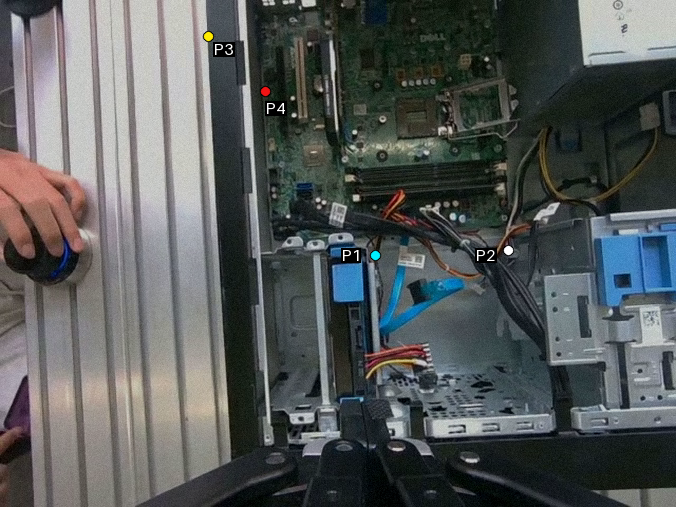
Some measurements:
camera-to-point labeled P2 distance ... 15.6 inches.
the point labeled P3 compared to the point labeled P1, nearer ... The point labeled P3.
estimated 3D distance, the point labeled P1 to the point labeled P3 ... 8.5 inches.
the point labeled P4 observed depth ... 17.5 inches.
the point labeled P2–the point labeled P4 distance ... 11.7 inches.
